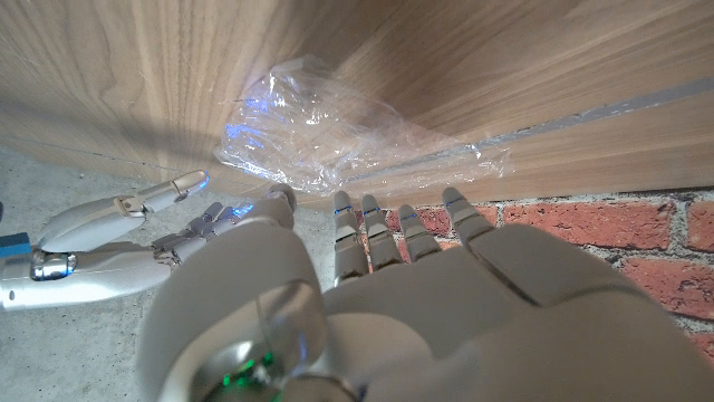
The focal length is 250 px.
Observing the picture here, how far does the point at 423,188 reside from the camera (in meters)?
0.426

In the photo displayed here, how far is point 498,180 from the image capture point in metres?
0.341

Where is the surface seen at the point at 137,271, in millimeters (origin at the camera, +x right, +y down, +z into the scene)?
(-204, 57, 237)

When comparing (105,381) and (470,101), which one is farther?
(105,381)

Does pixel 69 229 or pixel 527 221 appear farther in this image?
pixel 527 221

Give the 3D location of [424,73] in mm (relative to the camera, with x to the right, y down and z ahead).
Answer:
(43, -72, 146)

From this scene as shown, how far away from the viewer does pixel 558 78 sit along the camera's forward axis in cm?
14.0

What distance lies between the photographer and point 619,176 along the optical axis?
0.927 ft

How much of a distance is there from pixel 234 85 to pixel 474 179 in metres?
0.310

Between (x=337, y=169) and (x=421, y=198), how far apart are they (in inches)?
9.57

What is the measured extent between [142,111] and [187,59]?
12.3cm

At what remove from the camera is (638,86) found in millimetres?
141

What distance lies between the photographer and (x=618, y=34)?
110mm

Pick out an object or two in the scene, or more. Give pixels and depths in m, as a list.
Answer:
- wrap [334, 133]: 0.239 m

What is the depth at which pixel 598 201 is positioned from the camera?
1.169ft

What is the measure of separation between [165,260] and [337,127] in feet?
0.702

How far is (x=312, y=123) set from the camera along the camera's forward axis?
223mm

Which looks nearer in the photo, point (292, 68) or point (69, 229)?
point (292, 68)
